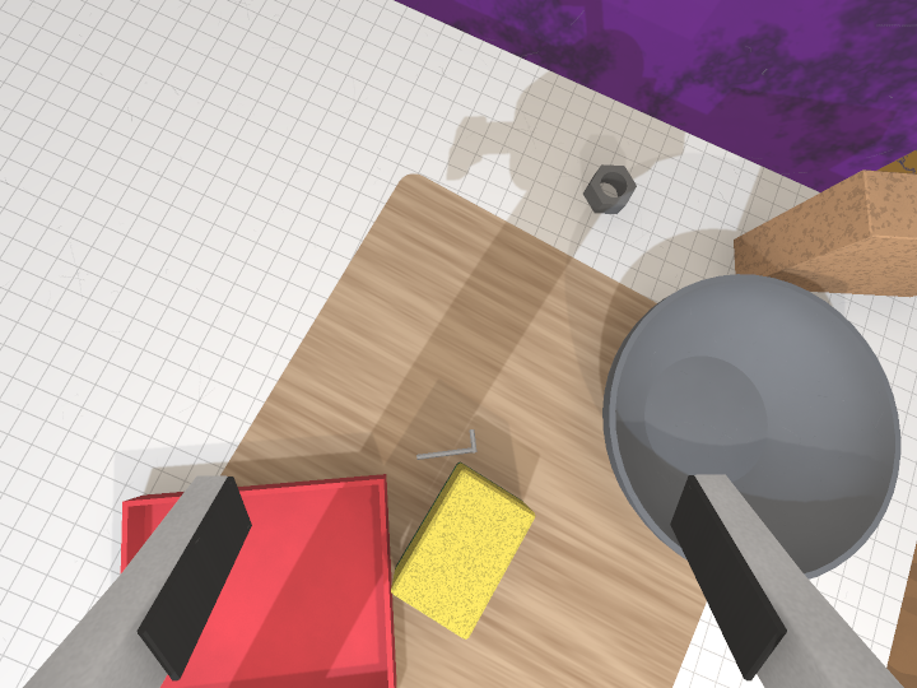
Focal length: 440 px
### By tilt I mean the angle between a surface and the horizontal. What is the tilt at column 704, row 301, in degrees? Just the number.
55

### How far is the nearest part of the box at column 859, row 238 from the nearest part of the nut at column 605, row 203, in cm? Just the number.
9.4

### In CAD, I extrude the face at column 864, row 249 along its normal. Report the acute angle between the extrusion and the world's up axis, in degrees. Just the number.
90

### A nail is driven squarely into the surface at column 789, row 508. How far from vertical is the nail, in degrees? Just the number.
40

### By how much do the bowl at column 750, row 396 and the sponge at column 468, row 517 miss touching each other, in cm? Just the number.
5.6

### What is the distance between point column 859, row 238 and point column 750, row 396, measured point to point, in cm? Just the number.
13.0

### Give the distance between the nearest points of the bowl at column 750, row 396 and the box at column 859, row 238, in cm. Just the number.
1.4

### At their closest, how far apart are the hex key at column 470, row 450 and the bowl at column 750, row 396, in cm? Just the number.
8.9

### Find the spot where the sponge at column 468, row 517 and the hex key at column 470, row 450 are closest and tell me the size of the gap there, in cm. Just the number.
0.5

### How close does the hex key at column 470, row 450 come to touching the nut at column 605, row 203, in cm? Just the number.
19.6

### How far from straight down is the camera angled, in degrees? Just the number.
9

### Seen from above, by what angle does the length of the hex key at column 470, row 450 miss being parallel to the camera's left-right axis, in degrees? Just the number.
7

